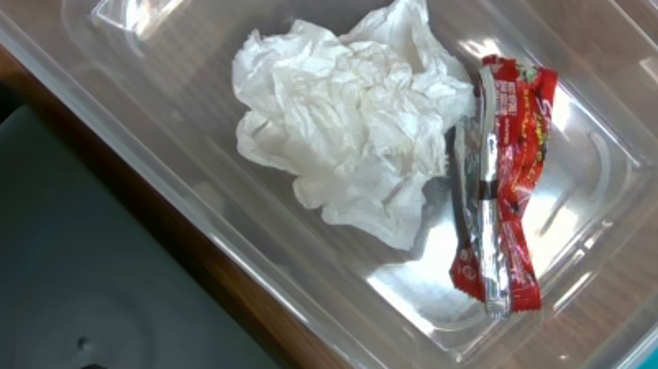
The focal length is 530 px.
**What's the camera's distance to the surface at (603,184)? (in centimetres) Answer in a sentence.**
The estimated depth of the surface at (603,184) from the camera is 29.9 centimetres.

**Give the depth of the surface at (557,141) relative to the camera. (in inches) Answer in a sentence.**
From the viewpoint of this photo, the surface at (557,141) is 11.9 inches away.

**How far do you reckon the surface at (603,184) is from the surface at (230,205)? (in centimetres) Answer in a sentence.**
distance from the surface at (603,184) to the surface at (230,205) is roughly 21.7 centimetres

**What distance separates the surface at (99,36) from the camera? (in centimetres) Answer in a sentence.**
Seen from the camera, the surface at (99,36) lies at a depth of 31.3 centimetres.

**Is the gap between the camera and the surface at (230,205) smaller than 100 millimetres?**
no

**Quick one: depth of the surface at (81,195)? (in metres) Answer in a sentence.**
The distance between the lens and the surface at (81,195) is 0.323 metres.

